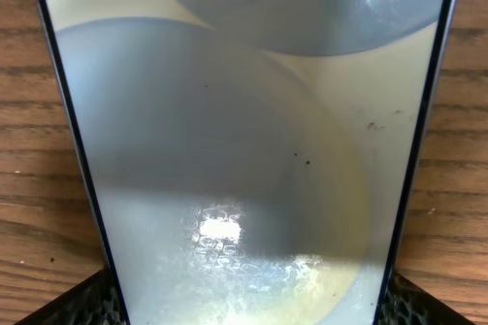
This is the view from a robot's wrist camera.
Q: what in-plane offset gets the end effector aligned with the phone in the wrist cam view
A: 0.0 cm to the left and 5.6 cm up to line up with the phone.
